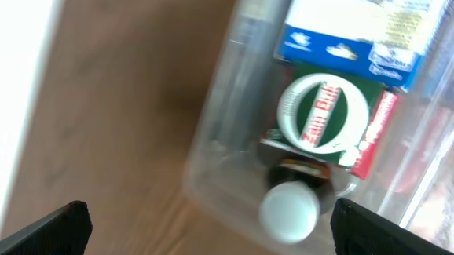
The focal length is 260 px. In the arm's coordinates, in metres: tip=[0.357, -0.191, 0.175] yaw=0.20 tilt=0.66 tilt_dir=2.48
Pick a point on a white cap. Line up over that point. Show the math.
White cap: pixel (289, 211)
Going straight down, the gripper lands at: (285, 160)
Offset right in the image ~ 0.020 m
Offset up in the image ~ -0.017 m
Image right, in the arm's axes = (cos(yaw), sin(yaw)) = (cos(0.20), sin(0.20)) = (0.980, 0.199)
Image up, in the arm's axes = (-sin(yaw), cos(yaw)) = (-0.199, 0.980)
Move = offset right * image right + offset up * image up = 0.020 * (0.980, 0.199) + (-0.017) * (-0.199, 0.980) = (0.023, -0.013) m
New position = tip + move = (0.357, -0.191) + (0.023, -0.013) = (0.380, -0.204) m
Length of the move = sqrt(0.023**2 + (-0.013)**2) = 0.026 m
Already lined up (within 0.02 m)? 0.026 >= 0.02, so no
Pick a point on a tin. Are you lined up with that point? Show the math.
Tin: pixel (322, 111)
Going straight down, the gripper lands at: (285, 160)
Offset right in the image ~ 0.037 m
Offset up in the image ~ 0.046 m
Image right, in the arm's axes = (cos(yaw), sin(yaw)) = (cos(0.20), sin(0.20)) = (0.980, 0.199)
Image up, in the arm's axes = (-sin(yaw), cos(yaw)) = (-0.199, 0.980)
Move = offset right * image right + offset up * image up = 0.037 * (0.980, 0.199) + 0.046 * (-0.199, 0.980) = (0.027, 0.052) m
New position = tip + move = (0.357, -0.191) + (0.027, 0.052) = (0.384, -0.139) m
Length of the move = sqrt(0.027**2 + 0.052**2) = 0.059 m
Lined up (within 0.02 m)? 0.059 >= 0.02, so no
